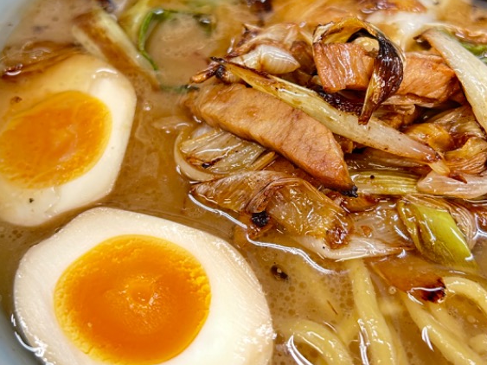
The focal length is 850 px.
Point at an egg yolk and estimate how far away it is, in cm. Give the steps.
Position in the image: (132, 301)
Endpoints: (54, 308), (209, 291)
Size in pixels = sqrt((209 - 54)^2 + (308 - 291)^2) = 156 px
Actual size ≈ 3.2 cm
Distance = focal length * actual size / size in pixels = 850 * 3.2 / 156 = 17.4 cm
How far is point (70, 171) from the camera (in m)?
0.20
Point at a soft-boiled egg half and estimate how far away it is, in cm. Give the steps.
Position in the image: (145, 315)
Endpoints: (20, 266), (269, 359)
Size in pixels = sqrt((269 - 20)^2 + (359 - 266)^2) = 266 px
Actual size ≈ 5.4 cm
Distance = focal length * actual size / size in pixels = 850 * 5.4 / 266 = 17.3 cm
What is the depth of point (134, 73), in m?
0.22
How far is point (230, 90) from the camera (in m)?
0.20
